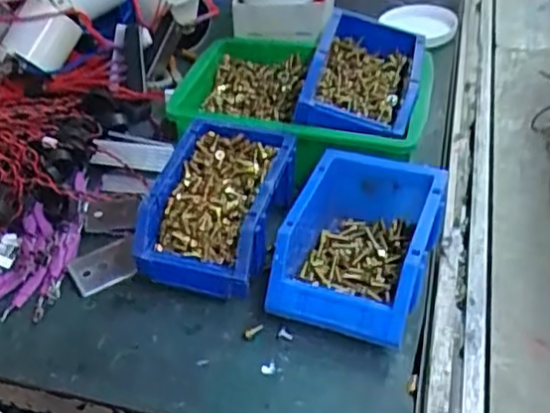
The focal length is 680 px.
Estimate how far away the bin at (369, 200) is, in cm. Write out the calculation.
Endpoints: (383, 158), (334, 331)
True size ≈ 15.0 cm
Apparent size = √((383 - 334)² + (331 - 158)²) = 180 px
Distance from the camera = focal length · true size / apparent size = 680 · 15.0 / 180 = 56.7 cm
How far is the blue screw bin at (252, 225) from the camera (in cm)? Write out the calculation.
Endpoints: (234, 124), (192, 291)
True size ≈ 15.5 cm
Apparent size = √((234 - 192)² + (291 - 124)²) = 172 px
Distance from the camera = focal length · true size / apparent size = 680 · 15.5 / 172 = 61.3 cm
